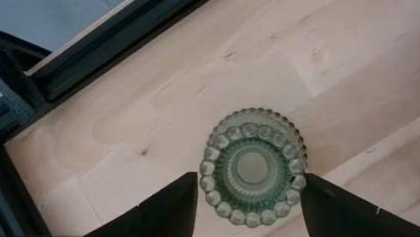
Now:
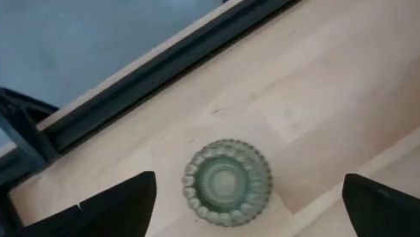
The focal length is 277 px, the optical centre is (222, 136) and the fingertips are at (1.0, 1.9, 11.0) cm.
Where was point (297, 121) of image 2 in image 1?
[329, 68]
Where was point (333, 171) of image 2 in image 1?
[370, 130]
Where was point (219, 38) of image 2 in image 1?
out of view
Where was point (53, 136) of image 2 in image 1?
[42, 83]
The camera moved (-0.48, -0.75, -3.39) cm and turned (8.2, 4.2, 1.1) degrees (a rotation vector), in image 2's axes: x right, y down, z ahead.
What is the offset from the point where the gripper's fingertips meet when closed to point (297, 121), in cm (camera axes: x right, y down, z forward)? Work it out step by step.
Same point in image 1: (329, 68)
Lens distortion: small
With the camera's turn undone = (329, 68) rotated by (-8.2, -4.2, -1.1) degrees = (303, 108)
Shift in y = 108 - 121 = -13 px
Pixels from centre = 108 - 136 = -28 px
Depth = (focal length * move down - pixels from centre * move ahead) / shift = (277 * (-0.75) - (-28) * (-3.39)) / (-13) = (-207.75 - 94.92) / (-13) = -302.67 / (-13) = 23.3 cm
Right of the camera = (x - centre x) * depth / focal length = (297 - 222) * 23.3 / 277 = 6.3 cm
Down from the camera = (y - centre y) * depth / focal length = (121 - 136) * 23.3 / 277 = -1.3 cm
From the fingertips = (right, down, depth) - fingertips = (6.3, -1.3, 23.3) - (1.0, 1.9, 11.0) = (5.3, -3.2, 12.3) cm
Between the fingers? no
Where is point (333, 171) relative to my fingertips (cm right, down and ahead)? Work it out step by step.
Same point in image 1: (370, 130)
Lens distortion: small
With the camera's turn undone = (370, 130) rotated by (-8.2, -4.2, -1.1) degrees = (346, 167)
Shift in x = 346 - 333 = 13 px
Pixels from centre = 346 - 222 = 124 px
Depth = (focal length * move right - pixels from centre * move ahead) / shift = (277 * (-0.48) - 124 * (-3.39)) / 13 = (-132.96 - (-420.36)) / 13 = 287.4 / 13 = 22.1 cm
Right of the camera = (x - centre x) * depth / focal length = (333 - 222) * 22.1 / 277 = 8.9 cm
Down from the camera = (y - centre y) * depth / focal length = (171 - 136) * 22.1 / 277 = 2.8 cm
From the fingertips = (right, down, depth) - fingertips = (8.9, 2.8, 22.1) - (1.0, 1.9, 11.0) = (7.9, 0.9, 11.1) cm
Between the fingers? no
